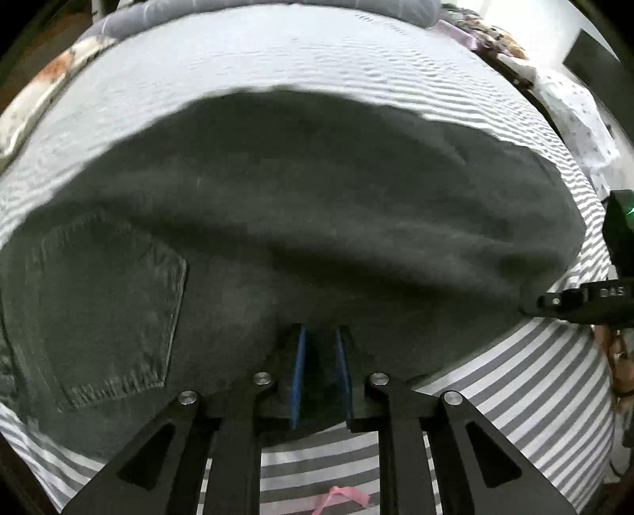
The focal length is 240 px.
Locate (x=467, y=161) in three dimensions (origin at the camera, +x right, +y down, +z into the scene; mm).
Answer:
(144, -102, 186)

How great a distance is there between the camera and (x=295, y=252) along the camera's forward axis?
5.28 inches

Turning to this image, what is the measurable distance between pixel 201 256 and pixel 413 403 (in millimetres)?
121

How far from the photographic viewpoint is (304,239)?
5.31 inches

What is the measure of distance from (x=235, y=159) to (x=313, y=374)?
0.135 m

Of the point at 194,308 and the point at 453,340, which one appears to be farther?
the point at 453,340

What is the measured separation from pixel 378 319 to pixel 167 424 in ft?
0.374

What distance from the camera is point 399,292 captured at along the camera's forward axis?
139 millimetres

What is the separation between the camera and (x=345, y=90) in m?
0.200

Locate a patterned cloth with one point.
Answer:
(40,99)

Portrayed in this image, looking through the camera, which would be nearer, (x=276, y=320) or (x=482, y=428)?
(x=482, y=428)

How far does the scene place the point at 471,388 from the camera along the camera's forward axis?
121mm

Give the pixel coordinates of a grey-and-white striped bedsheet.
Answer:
(515, 380)

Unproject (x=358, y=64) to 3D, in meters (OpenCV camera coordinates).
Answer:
(0.053, -0.268, 0.236)

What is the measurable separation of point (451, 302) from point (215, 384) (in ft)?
0.483

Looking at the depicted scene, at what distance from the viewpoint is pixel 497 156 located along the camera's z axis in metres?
0.207

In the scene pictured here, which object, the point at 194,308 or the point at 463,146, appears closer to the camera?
the point at 194,308

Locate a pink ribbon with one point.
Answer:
[355, 495]

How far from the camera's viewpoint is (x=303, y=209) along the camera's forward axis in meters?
0.141

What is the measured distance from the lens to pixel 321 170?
0.502 ft

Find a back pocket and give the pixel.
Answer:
(103, 312)
